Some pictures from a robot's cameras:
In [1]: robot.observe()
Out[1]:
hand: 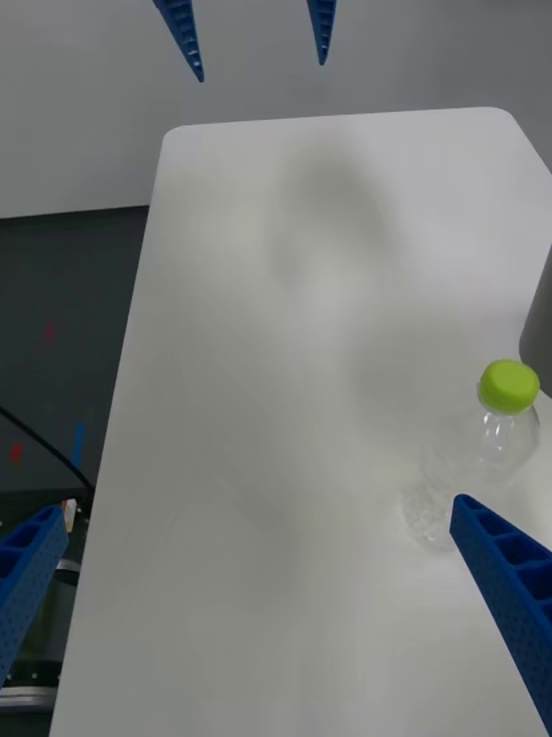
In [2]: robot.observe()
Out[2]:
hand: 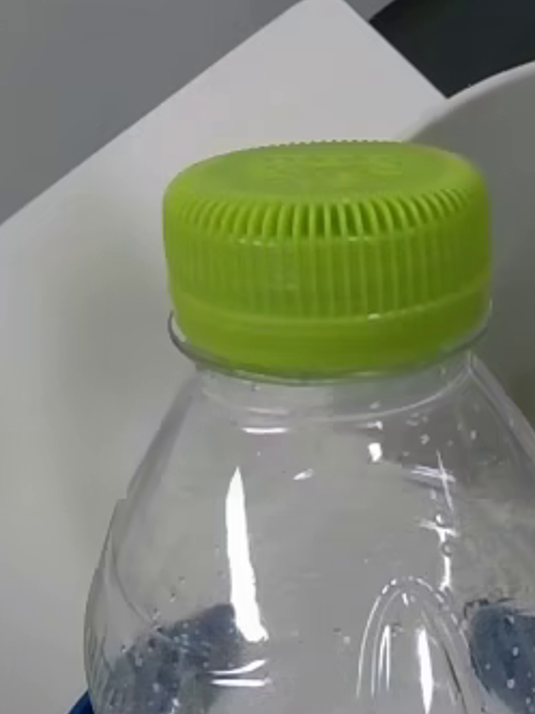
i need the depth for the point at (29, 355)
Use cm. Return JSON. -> {"result_cm": 78}
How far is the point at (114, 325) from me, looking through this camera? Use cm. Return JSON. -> {"result_cm": 75}
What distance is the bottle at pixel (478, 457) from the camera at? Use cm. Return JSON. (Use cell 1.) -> {"result_cm": 33}
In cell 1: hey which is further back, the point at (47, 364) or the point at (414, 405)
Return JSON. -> {"result": "point at (47, 364)"}
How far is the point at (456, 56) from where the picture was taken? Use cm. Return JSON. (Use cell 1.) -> {"result_cm": 169}
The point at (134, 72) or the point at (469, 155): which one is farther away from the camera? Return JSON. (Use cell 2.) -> {"result": "point at (134, 72)"}
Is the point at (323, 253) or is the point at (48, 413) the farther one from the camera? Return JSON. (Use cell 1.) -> {"result": "point at (48, 413)"}
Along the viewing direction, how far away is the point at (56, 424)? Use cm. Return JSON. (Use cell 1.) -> {"result_cm": 153}
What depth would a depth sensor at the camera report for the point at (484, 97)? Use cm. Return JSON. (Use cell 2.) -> {"result_cm": 36}
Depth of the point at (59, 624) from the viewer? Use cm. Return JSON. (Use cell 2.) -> {"result_cm": 62}
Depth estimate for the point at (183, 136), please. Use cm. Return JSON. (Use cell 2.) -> {"result_cm": 83}
